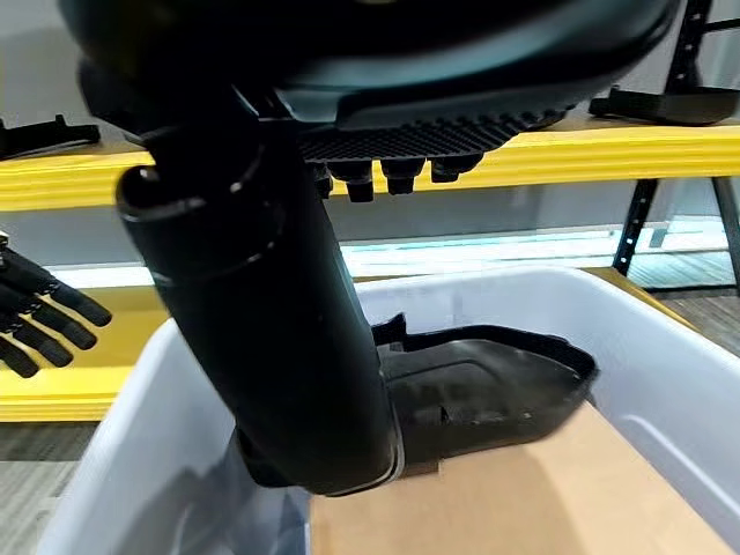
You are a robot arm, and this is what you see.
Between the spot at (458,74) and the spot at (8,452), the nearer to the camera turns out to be the spot at (458,74).
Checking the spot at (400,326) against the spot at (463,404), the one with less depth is the spot at (463,404).
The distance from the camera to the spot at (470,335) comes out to 13.2 inches.
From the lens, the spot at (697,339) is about 8.9 inches away.
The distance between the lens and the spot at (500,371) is 11.7 inches.
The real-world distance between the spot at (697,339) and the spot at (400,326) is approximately 8.6 inches.
